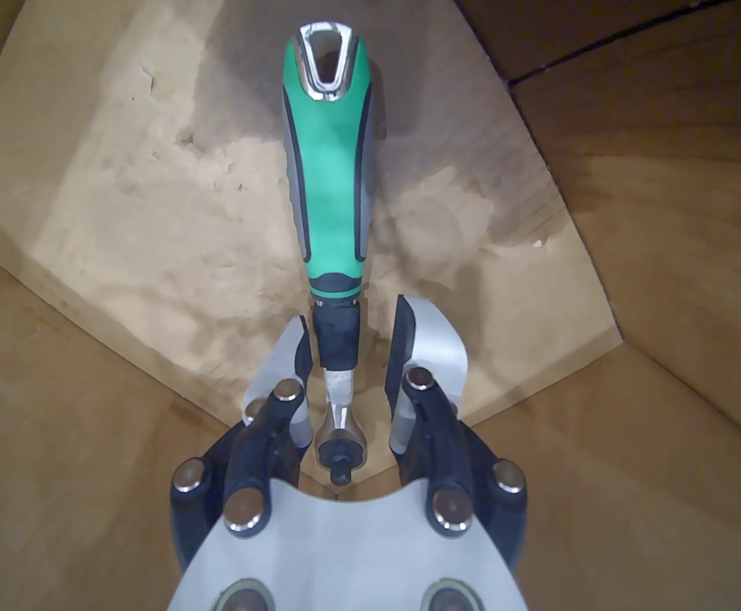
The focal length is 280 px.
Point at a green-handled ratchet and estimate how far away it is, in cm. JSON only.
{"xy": [327, 100], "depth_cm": 7.6}
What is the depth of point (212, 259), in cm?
12.4
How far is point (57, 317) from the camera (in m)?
0.135
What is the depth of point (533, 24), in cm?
6.4
